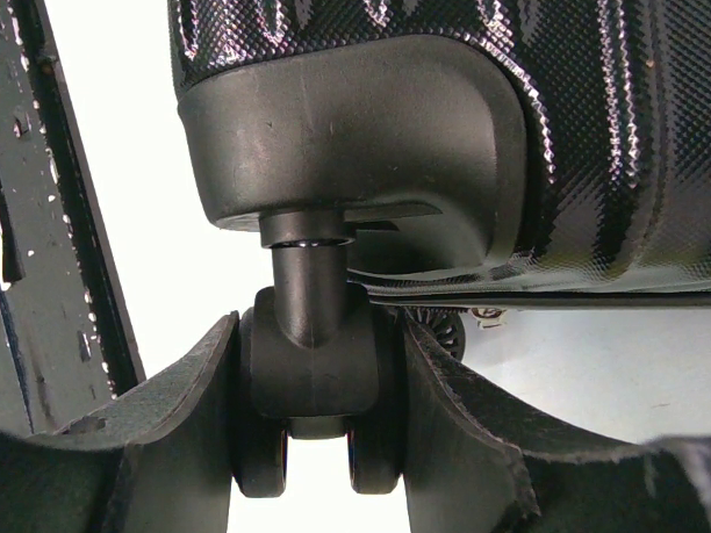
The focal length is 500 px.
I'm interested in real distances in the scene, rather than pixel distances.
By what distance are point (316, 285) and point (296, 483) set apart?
0.761ft

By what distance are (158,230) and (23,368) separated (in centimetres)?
12.9

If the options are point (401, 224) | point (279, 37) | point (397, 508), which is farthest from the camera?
point (401, 224)

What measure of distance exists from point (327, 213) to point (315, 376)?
0.118 feet

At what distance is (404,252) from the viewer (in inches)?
5.25

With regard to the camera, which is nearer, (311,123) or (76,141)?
(311,123)

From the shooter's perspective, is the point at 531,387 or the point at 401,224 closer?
the point at 401,224

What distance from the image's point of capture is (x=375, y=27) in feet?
0.333

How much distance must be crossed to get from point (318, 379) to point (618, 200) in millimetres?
73

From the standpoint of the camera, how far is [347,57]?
10.1 cm

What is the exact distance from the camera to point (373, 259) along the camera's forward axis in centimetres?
13.7

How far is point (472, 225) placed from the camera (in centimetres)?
11.0

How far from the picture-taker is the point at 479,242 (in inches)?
4.41

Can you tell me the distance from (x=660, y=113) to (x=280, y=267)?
84 mm

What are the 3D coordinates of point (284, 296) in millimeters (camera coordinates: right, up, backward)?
(-16, -7, -113)

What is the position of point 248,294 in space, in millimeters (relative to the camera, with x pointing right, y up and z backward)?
(-68, -17, -310)

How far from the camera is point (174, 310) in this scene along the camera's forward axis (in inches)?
12.37

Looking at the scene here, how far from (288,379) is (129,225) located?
0.254 meters

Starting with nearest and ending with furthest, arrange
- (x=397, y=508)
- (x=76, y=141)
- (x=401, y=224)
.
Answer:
(x=397, y=508) < (x=401, y=224) < (x=76, y=141)

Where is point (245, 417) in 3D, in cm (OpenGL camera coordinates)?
(-1.7, -2.3, -7.6)

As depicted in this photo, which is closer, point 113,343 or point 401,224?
point 401,224

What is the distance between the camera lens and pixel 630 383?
11.63 inches

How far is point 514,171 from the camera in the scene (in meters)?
0.104
